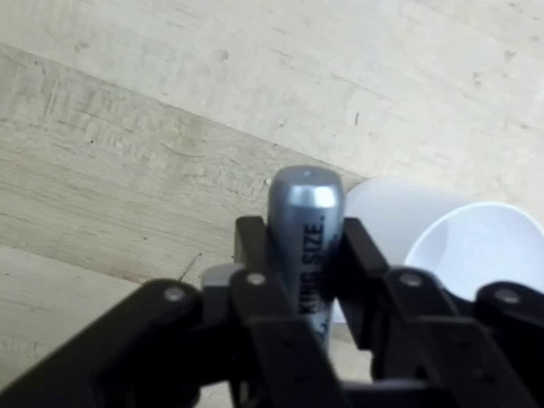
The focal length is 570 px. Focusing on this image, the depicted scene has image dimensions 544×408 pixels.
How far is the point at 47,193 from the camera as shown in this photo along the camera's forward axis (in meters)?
0.269

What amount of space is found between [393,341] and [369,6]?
0.213m

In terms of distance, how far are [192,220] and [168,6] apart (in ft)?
0.347

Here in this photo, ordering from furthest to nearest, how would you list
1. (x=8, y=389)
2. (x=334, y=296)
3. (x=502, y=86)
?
(x=502, y=86) → (x=334, y=296) → (x=8, y=389)

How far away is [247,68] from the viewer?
0.932ft

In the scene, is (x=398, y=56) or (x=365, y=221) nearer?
(x=365, y=221)

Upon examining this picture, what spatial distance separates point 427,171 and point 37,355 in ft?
0.760

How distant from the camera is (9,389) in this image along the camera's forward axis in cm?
8.8

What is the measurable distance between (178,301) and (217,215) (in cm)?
18.4

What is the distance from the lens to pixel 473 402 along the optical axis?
0.288 feet

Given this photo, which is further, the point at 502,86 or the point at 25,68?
the point at 502,86

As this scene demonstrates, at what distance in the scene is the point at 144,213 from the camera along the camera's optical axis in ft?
0.939

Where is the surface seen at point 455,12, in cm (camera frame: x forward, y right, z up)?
(31.0, 9.3, 9.9)

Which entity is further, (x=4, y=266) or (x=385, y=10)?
(x=385, y=10)

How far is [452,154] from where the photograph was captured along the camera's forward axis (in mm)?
330

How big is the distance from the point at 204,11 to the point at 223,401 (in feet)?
0.695

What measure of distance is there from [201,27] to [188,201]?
8.6 centimetres

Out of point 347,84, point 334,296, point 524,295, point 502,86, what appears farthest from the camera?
point 502,86

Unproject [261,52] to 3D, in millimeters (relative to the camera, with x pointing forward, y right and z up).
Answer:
(284, -6, 75)

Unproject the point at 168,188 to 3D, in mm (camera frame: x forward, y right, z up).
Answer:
(287, -53, 8)

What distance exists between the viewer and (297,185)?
0.525ft

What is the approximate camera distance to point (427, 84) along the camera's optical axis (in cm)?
31.5

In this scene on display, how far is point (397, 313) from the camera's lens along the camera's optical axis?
0.120 metres
